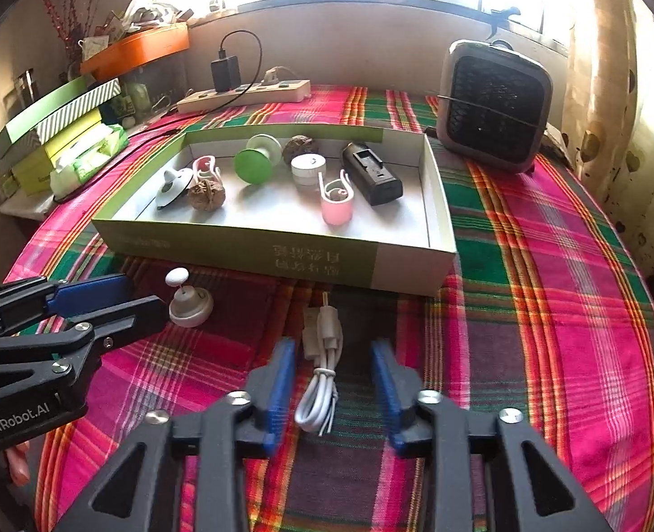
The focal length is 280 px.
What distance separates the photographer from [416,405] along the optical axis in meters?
0.073

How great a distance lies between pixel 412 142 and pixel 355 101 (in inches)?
9.30

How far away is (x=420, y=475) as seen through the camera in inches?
3.40

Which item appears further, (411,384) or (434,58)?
(434,58)

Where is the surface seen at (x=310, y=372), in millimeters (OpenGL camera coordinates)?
(-8, -49, -120)

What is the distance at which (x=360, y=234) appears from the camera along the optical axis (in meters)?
0.176

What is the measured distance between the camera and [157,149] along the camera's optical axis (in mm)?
310

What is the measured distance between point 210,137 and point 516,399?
1.061ft

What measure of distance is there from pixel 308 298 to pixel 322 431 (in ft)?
0.229

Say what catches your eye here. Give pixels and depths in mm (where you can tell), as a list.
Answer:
- black battery charger (372,176): 187 mm
- bright green spool (254,165): 205 mm
- coiled USB cable (321,370)
- tablecloth (534,289): 145 mm
- shallow box (323,262): 137 mm
- white jar (307,167): 198 mm

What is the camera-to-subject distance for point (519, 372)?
11.2 cm

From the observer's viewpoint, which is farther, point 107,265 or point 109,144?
point 109,144

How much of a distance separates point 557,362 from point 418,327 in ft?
0.302

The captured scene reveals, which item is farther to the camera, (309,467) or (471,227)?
(471,227)

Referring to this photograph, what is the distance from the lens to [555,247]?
0.560ft

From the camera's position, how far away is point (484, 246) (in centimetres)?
17.0

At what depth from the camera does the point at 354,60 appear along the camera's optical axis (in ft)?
1.471

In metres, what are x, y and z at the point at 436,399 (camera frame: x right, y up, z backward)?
(0.034, -0.042, -0.074)
